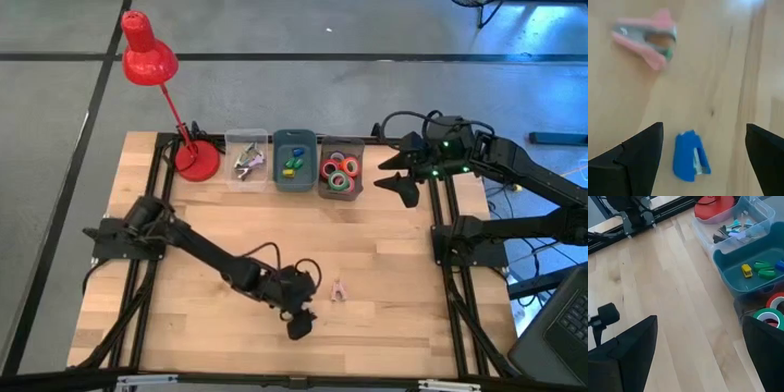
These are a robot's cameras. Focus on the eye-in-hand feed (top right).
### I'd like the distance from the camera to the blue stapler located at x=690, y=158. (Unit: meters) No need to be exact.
0.15 m

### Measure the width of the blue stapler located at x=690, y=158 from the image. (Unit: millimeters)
29 mm

